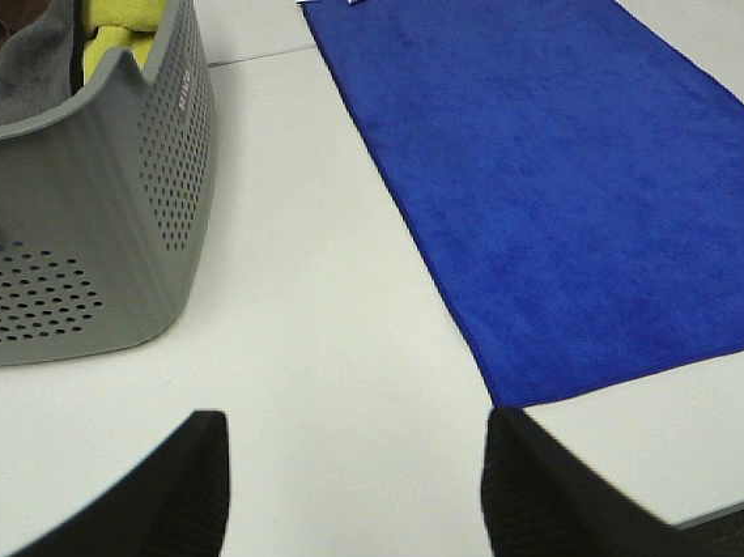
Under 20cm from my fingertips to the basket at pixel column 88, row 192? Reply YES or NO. NO.
